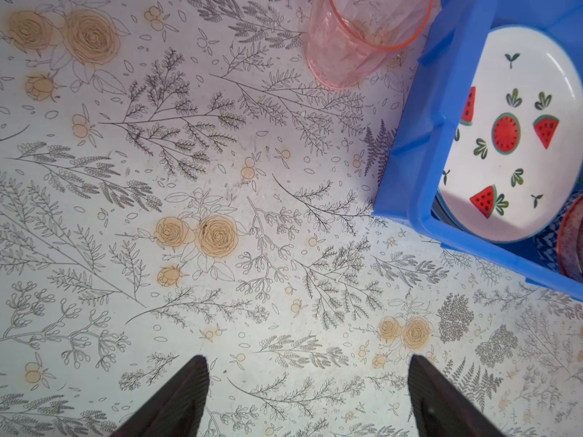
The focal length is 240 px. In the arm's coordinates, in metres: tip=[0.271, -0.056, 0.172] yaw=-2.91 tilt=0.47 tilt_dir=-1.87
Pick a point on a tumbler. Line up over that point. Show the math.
Tumbler: pixel (360, 41)
Where the gripper would land: (267, 271)
Gap right in the image ≈ 0.056 m
Gap up in the image ≈ 0.164 m
Image right, in the arm's axes = (cos(yaw), sin(yaw)) = (cos(-2.91), sin(-2.91)) = (-0.973, -0.230)
Image up, in the arm's axes = (-sin(yaw), cos(yaw)) = (0.230, -0.973)
Move = gap right * image right + gap up * image up = 0.056 * (-0.973, -0.230) + 0.164 * (0.230, -0.973) = (-0.017, -0.172) m
Goal = tip + move = (0.271, -0.056) + (-0.017, -0.172) = (0.254, -0.228) m
Distance to move = sqrt((-0.017)^2 + (-0.172)^2) = 0.173 m
Already lined up (within 0.02 m)? 0.173 >= 0.02, so no
